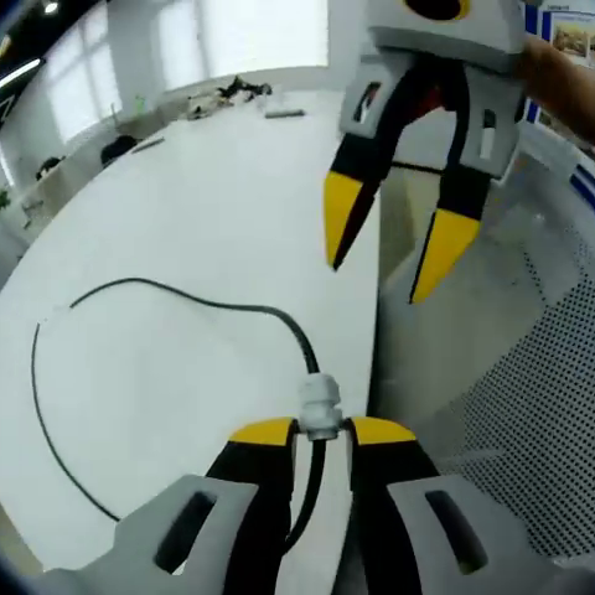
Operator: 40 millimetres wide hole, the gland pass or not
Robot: yep
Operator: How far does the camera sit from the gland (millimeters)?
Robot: 110
